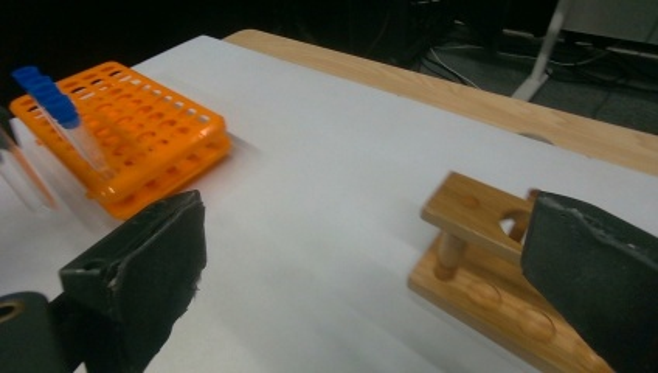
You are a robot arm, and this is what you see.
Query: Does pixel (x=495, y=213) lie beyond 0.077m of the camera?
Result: Yes.
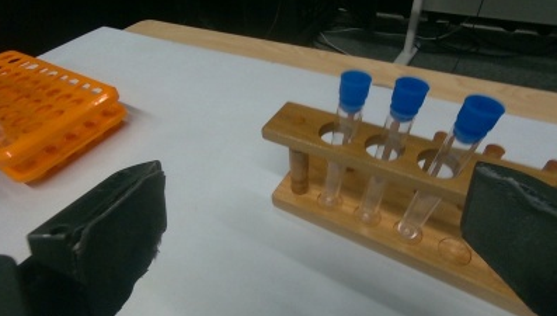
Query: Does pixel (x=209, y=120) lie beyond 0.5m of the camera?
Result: No.
